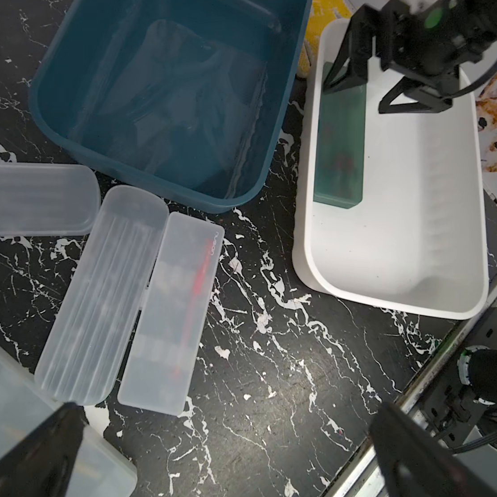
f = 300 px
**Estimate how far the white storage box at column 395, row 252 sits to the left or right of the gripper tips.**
0.235 m right

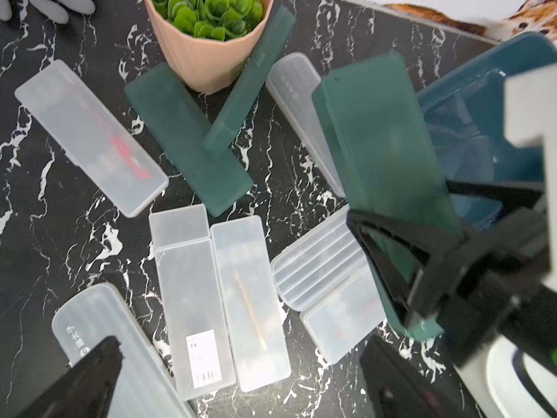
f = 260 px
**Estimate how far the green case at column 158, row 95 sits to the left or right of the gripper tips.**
0.110 m left

